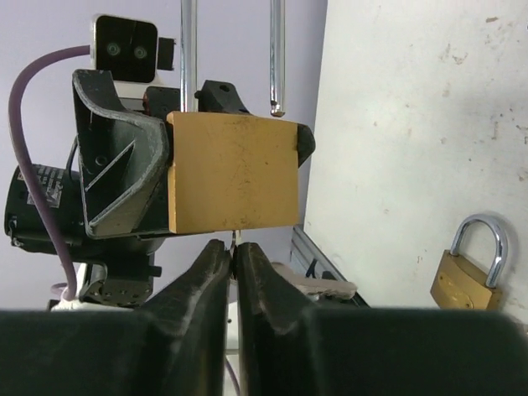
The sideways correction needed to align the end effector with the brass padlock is 20 centimeters to the right.
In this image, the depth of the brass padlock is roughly 31 centimeters.
